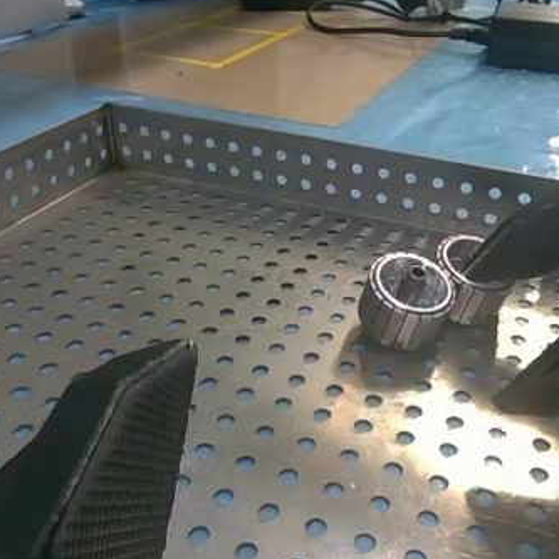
Can I get the width of the silvery-grey short metal roller @ (x=405, y=301)? I need it in cm.
3.4 cm
